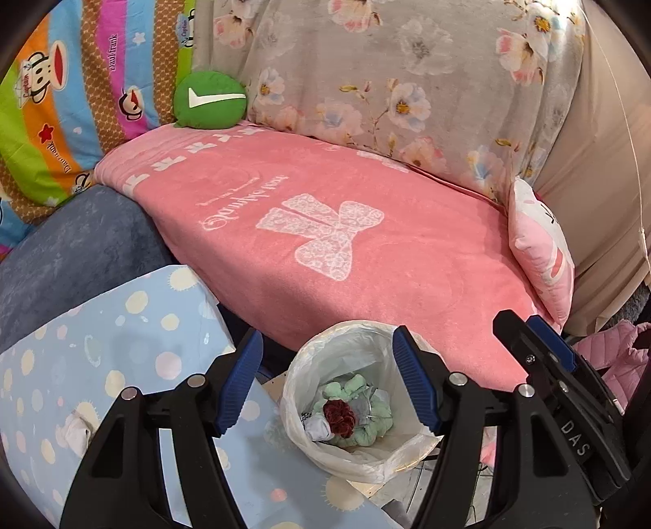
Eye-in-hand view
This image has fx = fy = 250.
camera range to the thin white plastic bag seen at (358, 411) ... 43 centimeters
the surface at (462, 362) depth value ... 36 centimeters
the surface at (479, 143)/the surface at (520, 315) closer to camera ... the surface at (520, 315)
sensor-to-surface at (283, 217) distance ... 53 centimeters
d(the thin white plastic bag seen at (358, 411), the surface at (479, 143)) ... 88 centimeters
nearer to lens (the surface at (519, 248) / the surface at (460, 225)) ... the surface at (519, 248)
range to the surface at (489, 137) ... 64 centimeters
